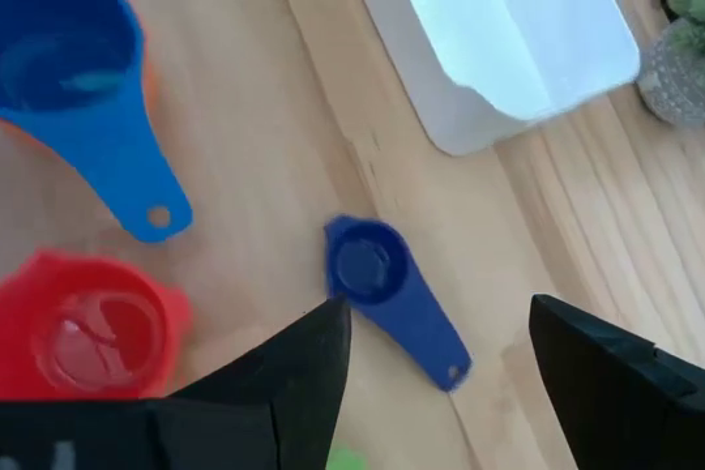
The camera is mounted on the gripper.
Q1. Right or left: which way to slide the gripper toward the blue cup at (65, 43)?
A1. left

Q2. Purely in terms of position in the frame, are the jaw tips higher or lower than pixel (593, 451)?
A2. higher

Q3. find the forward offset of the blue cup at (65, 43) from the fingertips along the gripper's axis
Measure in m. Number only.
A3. 0.166

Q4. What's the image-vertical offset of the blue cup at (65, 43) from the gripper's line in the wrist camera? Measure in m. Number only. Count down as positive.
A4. -0.075

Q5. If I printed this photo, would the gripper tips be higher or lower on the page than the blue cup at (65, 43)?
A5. lower

